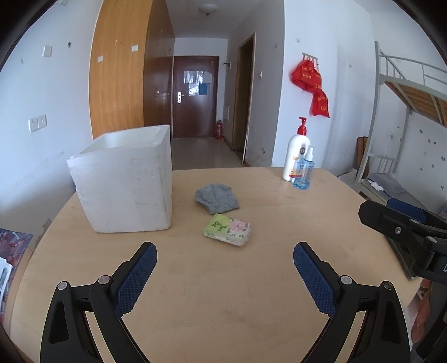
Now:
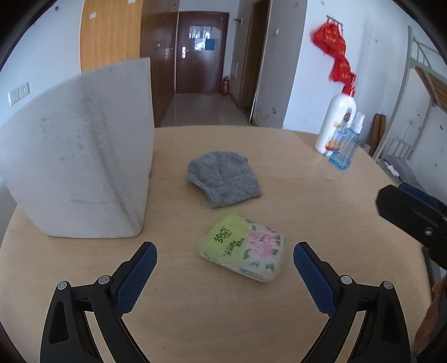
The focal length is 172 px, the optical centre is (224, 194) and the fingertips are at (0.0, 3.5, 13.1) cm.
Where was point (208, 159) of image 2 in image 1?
[206, 188]
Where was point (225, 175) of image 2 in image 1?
[217, 197]
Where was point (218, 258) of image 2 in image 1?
[214, 233]
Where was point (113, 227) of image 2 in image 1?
[156, 221]
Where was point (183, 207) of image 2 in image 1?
[193, 215]
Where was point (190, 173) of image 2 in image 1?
[196, 197]
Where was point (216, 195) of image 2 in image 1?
[212, 207]
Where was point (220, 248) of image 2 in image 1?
[215, 229]
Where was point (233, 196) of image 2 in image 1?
[222, 207]
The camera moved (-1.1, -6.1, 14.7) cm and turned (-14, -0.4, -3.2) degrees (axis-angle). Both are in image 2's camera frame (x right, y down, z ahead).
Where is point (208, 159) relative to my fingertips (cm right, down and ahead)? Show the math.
In image 1: (206, 188)
Lens distortion: small
With the camera's turn undone = (206, 188) rotated by (14, 0.4, 3.2) degrees = (208, 144)
Disparity in y = 144 - 159 = -15 px
Pixels from centre = 144 - 194 = -50 px
Depth = (focal length * move down - pixels from centre * move ahead) / disparity = (172 * (-6.1) - (-50) * 14.7) / (-15) = (-1049.2 - (-735)) / (-15) = -314.2 / (-15) = 20.9 cm
Right of the camera = (x - centre x) * depth / focal length = (208 - 224) * 20.9 / 172 = -1.9 cm
Down from the camera = (y - centre y) * depth / focal length = (159 - 194) * 20.9 / 172 = -4.3 cm
Offset = (right, down, depth) - fingertips = (-1.9, -4.3, 20.9) - (0.0, 3.5, 13.1) = (-1.9, -7.8, 7.8) cm
Between the fingers? no
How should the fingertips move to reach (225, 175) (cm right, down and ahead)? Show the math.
In image 1: (217, 197)
Lens distortion: small
With the camera's turn undone = (217, 197) rotated by (14, 0.4, 3.2) degrees = (219, 154)
Disparity in y = 154 - 175 = -21 px
Pixels from centre = 154 - 194 = -40 px
Depth = (focal length * move down - pixels from centre * move ahead) / disparity = (172 * (-6.1) - (-40) * 14.7) / (-21) = (-1049.2 - (-588)) / (-21) = -461.2 / (-21) = 22.0 cm
Right of the camera = (x - centre x) * depth / focal length = (225 - 224) * 22.0 / 172 = 0.1 cm
Down from the camera = (y - centre y) * depth / focal length = (175 - 194) * 22.0 / 172 = -2.4 cm
Offset = (right, down, depth) - fingertips = (0.1, -2.4, 22.0) - (0.0, 3.5, 13.1) = (0.1, -5.9, 8.9) cm
Between the fingers? no
